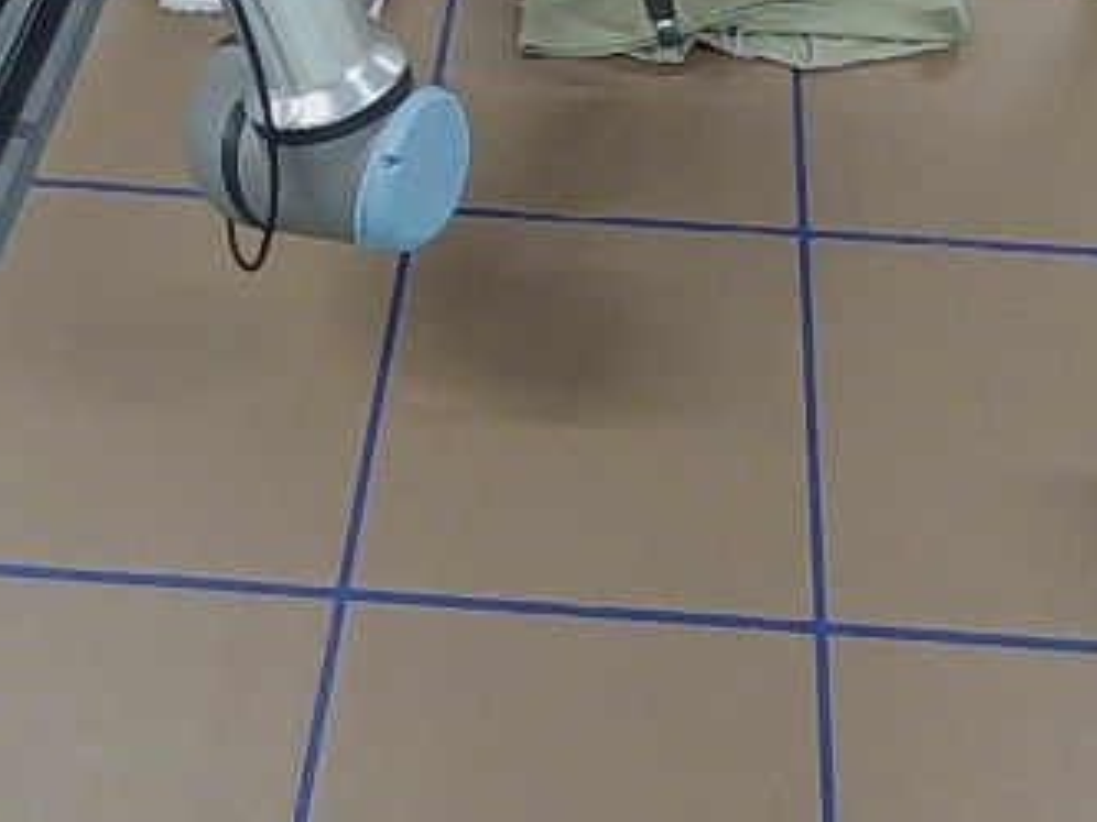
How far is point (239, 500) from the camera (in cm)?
106.8
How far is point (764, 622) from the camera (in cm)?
101.1
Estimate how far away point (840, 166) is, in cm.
129.0
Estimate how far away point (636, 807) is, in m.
0.928
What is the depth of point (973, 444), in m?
1.103
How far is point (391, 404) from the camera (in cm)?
112.7
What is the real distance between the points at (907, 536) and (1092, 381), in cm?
24.9
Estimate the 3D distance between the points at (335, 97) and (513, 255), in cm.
44.7
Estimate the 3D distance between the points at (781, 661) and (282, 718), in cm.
40.2
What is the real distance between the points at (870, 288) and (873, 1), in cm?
39.7
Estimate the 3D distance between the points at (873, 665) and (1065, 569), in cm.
19.2
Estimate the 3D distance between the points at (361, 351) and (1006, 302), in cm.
62.4
